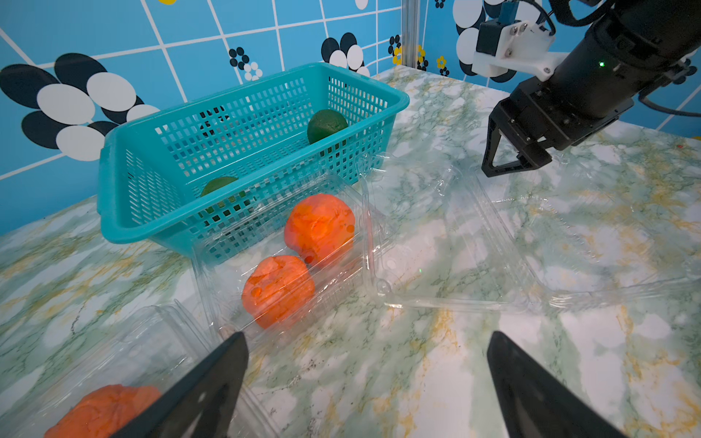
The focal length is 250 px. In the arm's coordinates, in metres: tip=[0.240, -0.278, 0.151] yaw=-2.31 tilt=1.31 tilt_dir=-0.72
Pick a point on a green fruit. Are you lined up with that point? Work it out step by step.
Green fruit: pixel (327, 122)
Going straight down, the gripper lands at: (377, 421)
Error right in the image ~ -0.059 m
Error up in the image ~ 0.330 m
Image right, in the arm's axes = (cos(yaw), sin(yaw)) = (cos(-2.31), sin(-2.31)) = (-0.674, -0.739)
Image up, in the arm's axes = (-sin(yaw), cos(yaw)) = (0.739, -0.674)
Move = error right * image right + error up * image up = -0.059 * (-0.674, -0.739) + 0.330 * (0.739, -0.674) = (0.284, -0.179) m
New position = tip + move = (0.240, -0.278) + (0.284, -0.179) = (0.524, -0.457) m
Length of the move = sqrt(0.284**2 + (-0.179)**2) = 0.336 m
Lined up (within 0.02 m)? 0.336 >= 0.02, so no
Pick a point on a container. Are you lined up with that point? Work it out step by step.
Container: pixel (230, 254)
Going straight down, the gripper lands at: (377, 421)
Error right in the image ~ -0.172 m
Error up in the image ~ 0.149 m
Image right, in the arm's axes = (cos(yaw), sin(yaw)) = (cos(-2.31), sin(-2.31)) = (-0.674, -0.739)
Image up, in the arm's axes = (-sin(yaw), cos(yaw)) = (0.739, -0.674)
Move = error right * image right + error up * image up = -0.172 * (-0.674, -0.739) + 0.149 * (0.739, -0.674) = (0.226, 0.027) m
New position = tip + move = (0.240, -0.278) + (0.226, 0.027) = (0.466, -0.251) m
Length of the move = sqrt(0.226**2 + 0.027**2) = 0.228 m
Lined up (within 0.02 m)? 0.228 >= 0.02, so no
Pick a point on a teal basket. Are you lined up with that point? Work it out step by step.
Teal basket: pixel (237, 134)
Going straight down, the gripper lands at: (377, 421)
Error right in the image ~ -0.228 m
Error up in the image ~ 0.366 m
Image right, in the arm's axes = (cos(yaw), sin(yaw)) = (cos(-2.31), sin(-2.31)) = (-0.674, -0.739)
Image up, in the arm's axes = (-sin(yaw), cos(yaw)) = (0.739, -0.674)
Move = error right * image right + error up * image up = -0.228 * (-0.674, -0.739) + 0.366 * (0.739, -0.674) = (0.424, -0.078) m
New position = tip + move = (0.240, -0.278) + (0.424, -0.078) = (0.664, -0.356) m
Length of the move = sqrt(0.424**2 + (-0.078)**2) = 0.431 m
Lined up (within 0.02 m)? 0.431 >= 0.02, so no
